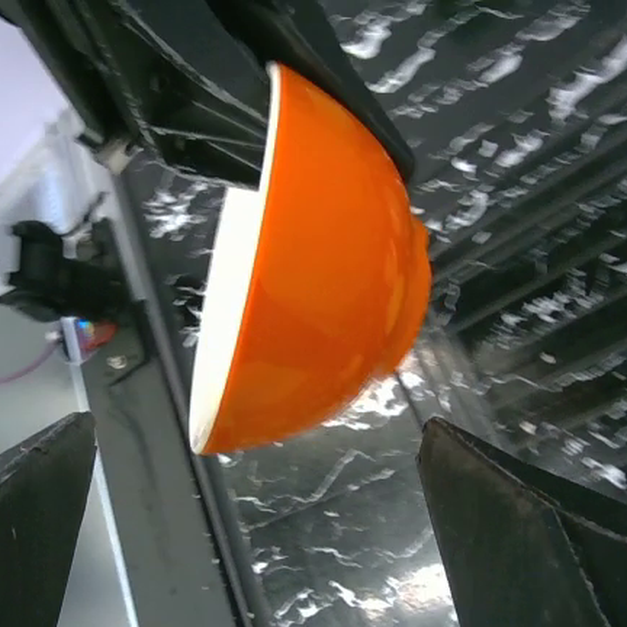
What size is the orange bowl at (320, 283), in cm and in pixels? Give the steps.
Physical size ~ 8.9 cm
Opposite edges: (290, 435), (350, 114)
Size in pixels = sqrt((350 - 290)**2 + (435 - 114)**2) = 327 px
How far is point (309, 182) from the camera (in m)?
0.129
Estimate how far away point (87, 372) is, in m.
0.665
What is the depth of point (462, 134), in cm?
44.4
